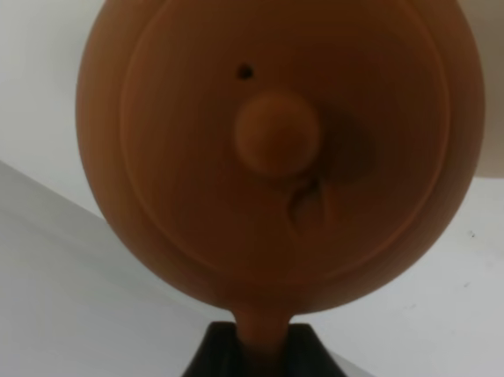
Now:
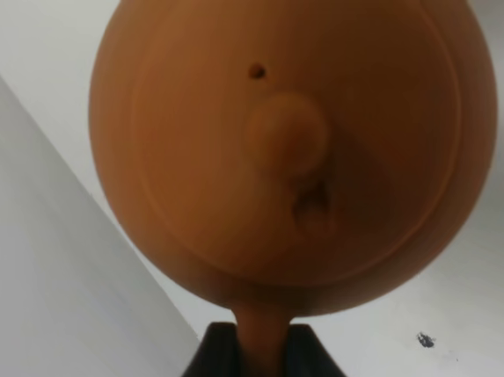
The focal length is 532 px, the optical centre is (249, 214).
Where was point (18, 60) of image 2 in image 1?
out of view
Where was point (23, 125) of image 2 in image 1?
out of view
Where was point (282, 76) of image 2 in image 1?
moved
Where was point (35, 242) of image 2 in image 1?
out of view
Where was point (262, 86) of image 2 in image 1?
moved
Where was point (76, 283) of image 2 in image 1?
out of view
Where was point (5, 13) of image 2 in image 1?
out of view
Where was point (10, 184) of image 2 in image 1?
out of view
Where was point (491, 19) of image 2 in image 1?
out of view
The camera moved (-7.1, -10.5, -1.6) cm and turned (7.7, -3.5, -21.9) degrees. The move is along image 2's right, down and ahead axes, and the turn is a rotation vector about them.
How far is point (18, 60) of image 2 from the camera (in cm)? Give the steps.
Match in image 1: out of view, so can't triangulate
Estimated depth: about 36.5 cm
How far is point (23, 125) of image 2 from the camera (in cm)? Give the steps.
Match in image 1: out of view, so can't triangulate
Estimated depth: about 39.9 cm
